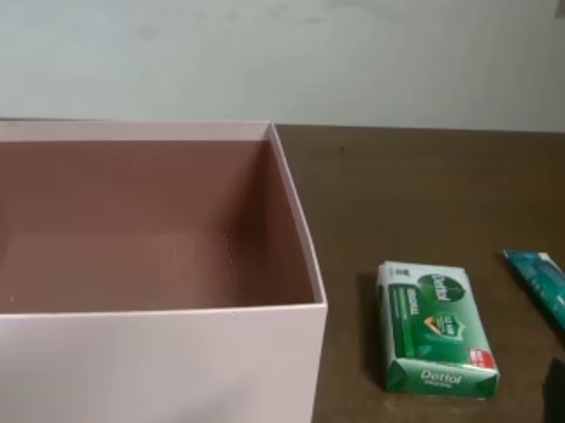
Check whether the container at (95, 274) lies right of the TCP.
No
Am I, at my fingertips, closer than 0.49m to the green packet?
Yes
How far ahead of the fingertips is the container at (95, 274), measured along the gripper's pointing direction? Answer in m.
0.259m
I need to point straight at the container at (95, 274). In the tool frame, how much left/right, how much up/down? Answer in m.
0.102m to the left, 0.146m down
